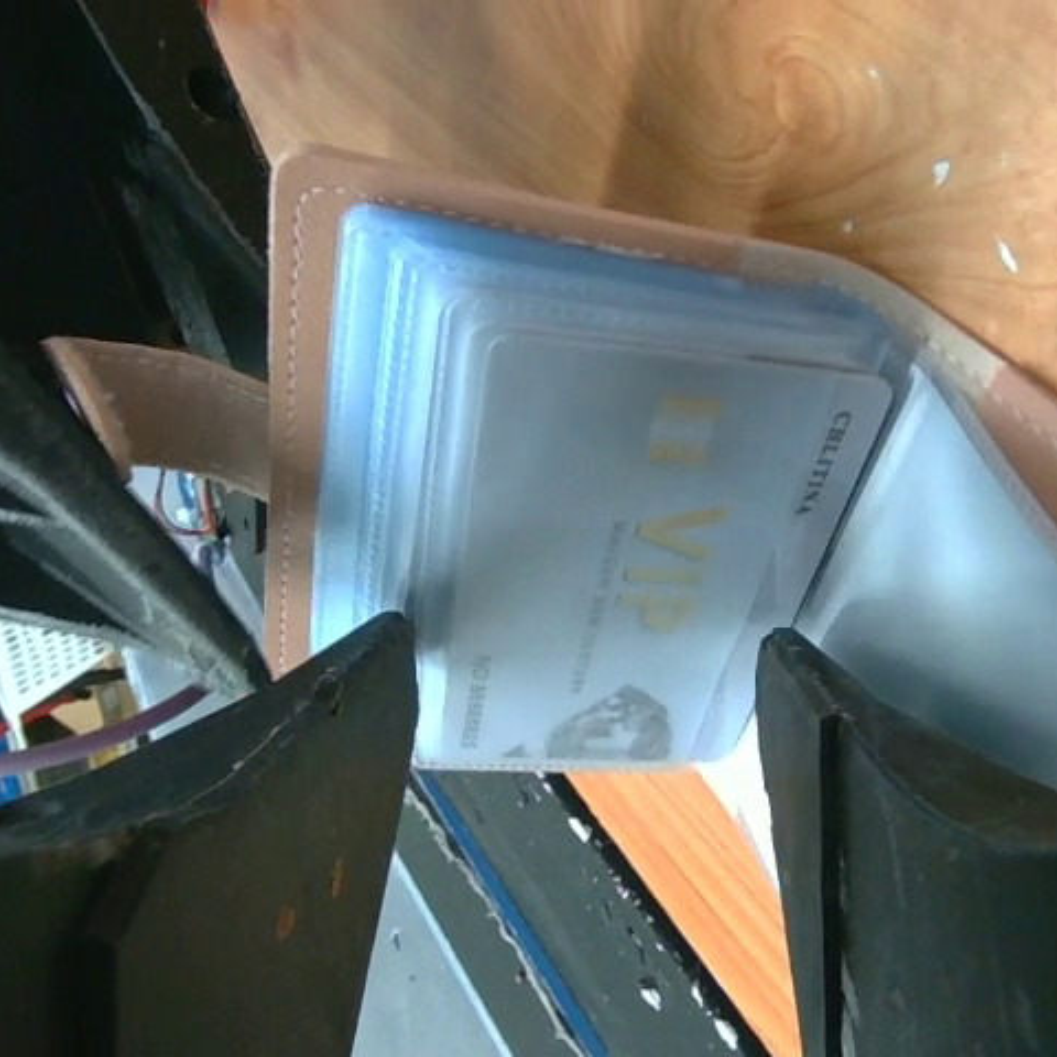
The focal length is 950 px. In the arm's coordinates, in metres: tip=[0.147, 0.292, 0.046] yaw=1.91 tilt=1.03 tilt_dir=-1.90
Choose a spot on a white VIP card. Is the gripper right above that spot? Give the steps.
White VIP card: at (628, 456)
Where the gripper would land: (584, 637)
Gap right in the image ≈ 0.014 m
Gap up in the image ≈ 0.032 m
Image right, in the arm's axes = (cos(yaw), sin(yaw)) = (cos(1.91), sin(1.91)) = (-0.333, 0.943)
Image up, in the arm's axes = (-sin(yaw), cos(yaw)) = (-0.943, -0.333)
Move = gap right · image right + gap up · image up = 0.014 · (-0.333, 0.943) + 0.032 · (-0.943, -0.333) = (-0.035, 0.003) m
Goal = tip + move = (0.147, 0.292) + (-0.035, 0.003) = (0.112, 0.295) m
Distance to move = √((-0.035)² + 0.003²) = 0.035 m
Lined up (within 0.02 m)? 0.035 ≥ 0.02, so no
